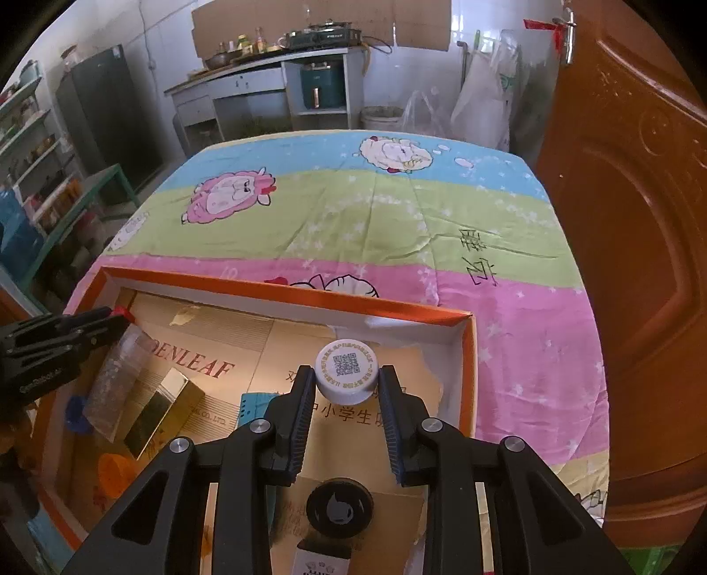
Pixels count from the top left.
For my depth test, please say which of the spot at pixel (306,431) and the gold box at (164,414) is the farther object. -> gold box at (164,414)
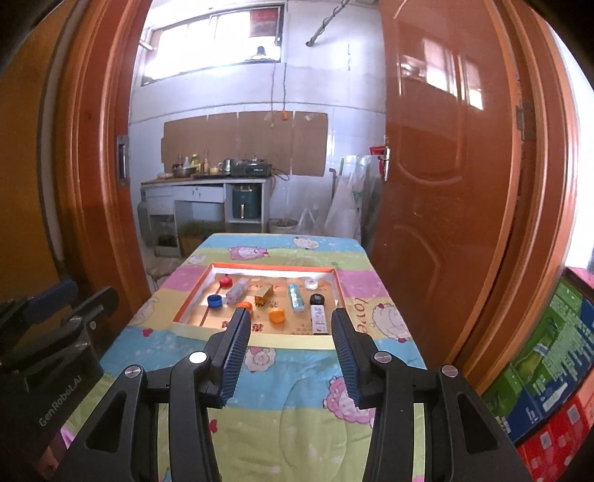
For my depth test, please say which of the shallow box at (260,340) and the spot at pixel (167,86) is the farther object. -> spot at pixel (167,86)
